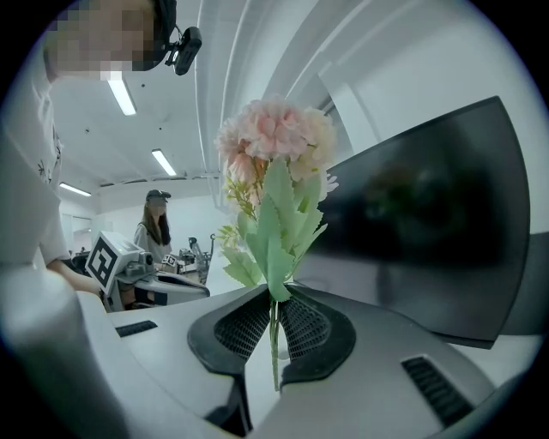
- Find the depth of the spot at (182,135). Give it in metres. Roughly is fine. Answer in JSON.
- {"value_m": 2.08}
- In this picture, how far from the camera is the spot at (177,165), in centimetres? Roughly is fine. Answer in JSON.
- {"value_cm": 306}
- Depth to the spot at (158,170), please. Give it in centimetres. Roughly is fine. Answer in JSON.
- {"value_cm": 290}
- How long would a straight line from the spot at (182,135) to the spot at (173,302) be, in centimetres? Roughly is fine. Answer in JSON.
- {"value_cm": 325}
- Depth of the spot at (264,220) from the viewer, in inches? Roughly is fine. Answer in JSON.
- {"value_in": 3}
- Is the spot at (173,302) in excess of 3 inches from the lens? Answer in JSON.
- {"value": true}
